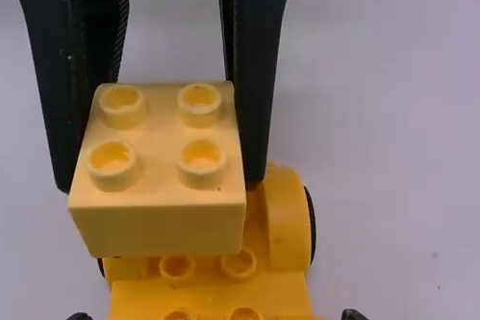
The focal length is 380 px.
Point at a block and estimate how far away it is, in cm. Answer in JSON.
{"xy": [159, 189], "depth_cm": 7.3}
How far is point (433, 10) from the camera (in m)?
0.229
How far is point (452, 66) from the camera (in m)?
0.194
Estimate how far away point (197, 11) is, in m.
0.234
